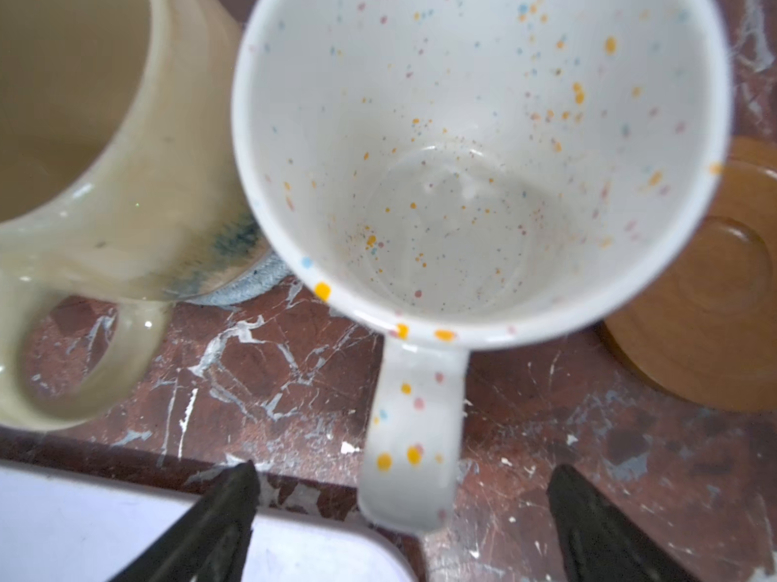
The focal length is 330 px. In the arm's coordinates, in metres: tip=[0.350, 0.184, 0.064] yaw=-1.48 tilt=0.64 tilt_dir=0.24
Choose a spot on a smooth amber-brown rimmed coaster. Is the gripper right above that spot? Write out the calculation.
Smooth amber-brown rimmed coaster: pixel (743, 331)
Where the gripper would land: (394, 479)
Gap right in the image ≈ 0.137 m
Gap up in the image ≈ 0.040 m
Image right, in the arm's axes = (cos(yaw), sin(yaw)) = (cos(-1.48), sin(-1.48)) = (0.091, -0.996)
Image up, in the arm's axes = (-sin(yaw), cos(yaw)) = (0.996, 0.091)
Move = gap right × image right + gap up × image up = 0.137 × (0.091, -0.996) + 0.040 × (0.996, 0.091) = (0.052, -0.133) m
Goal = tip + move = (0.350, 0.184) + (0.052, -0.133) = (0.402, 0.051) m
Length of the move = √(0.052² + (-0.133)²) = 0.143 m
Lined up (within 0.02 m)? 0.143 ≥ 0.02, so no
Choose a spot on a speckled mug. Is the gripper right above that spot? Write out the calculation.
Speckled mug: pixel (481, 147)
Where the gripper would land: (394, 479)
Gap right in the image ≈ 0.033 m
Gap up in the image ≈ 0.109 m
Image right, in the arm's axes = (cos(yaw), sin(yaw)) = (cos(-1.48), sin(-1.48)) = (0.091, -0.996)
Image up, in the arm's axes = (-sin(yaw), cos(yaw)) = (0.996, 0.091)
Move = gap right × image right + gap up × image up = 0.033 × (0.091, -0.996) + 0.109 × (0.996, 0.091) = (0.112, -0.023) m
Goal = tip + move = (0.350, 0.184) + (0.112, -0.023) = (0.462, 0.161) m
Length of the move = √(0.112² + (-0.023)²) = 0.114 m
Lined up (within 0.02 m)? 0.114 ≥ 0.02, so no
